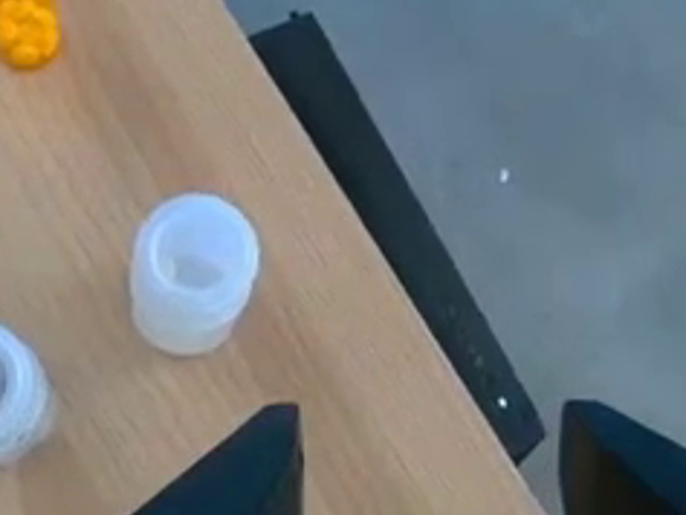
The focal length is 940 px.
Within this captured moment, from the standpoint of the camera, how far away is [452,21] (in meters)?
1.535

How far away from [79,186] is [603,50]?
1.428m

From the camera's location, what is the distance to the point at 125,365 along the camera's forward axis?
28.8 cm

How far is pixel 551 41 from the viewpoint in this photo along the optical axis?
5.146 ft

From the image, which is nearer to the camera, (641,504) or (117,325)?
(641,504)

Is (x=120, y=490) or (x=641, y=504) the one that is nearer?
(x=641, y=504)

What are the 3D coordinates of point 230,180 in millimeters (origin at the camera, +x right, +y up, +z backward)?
(-37, 25, -312)

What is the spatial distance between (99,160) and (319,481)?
0.124 m

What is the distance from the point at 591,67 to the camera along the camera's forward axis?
61.90 inches

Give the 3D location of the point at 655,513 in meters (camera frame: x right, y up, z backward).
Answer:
(0.027, -0.022, -0.078)

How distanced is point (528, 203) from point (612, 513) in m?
1.415

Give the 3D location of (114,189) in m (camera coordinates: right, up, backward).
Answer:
(-0.073, 0.022, -0.302)

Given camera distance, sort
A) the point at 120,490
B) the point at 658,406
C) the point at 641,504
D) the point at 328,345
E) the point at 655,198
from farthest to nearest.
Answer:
the point at 655,198, the point at 658,406, the point at 328,345, the point at 120,490, the point at 641,504

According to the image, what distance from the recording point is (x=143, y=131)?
1.016 feet

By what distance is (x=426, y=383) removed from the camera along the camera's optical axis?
306mm

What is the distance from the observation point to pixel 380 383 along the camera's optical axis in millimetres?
303

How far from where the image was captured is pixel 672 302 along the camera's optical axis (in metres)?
1.484

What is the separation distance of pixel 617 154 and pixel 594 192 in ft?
0.277

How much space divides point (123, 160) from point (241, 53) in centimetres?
5.7

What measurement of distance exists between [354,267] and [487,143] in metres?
1.209

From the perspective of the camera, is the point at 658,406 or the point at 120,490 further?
the point at 658,406

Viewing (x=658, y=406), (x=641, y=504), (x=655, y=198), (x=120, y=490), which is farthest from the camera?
(x=655, y=198)

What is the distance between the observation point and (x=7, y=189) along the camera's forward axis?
0.295 m
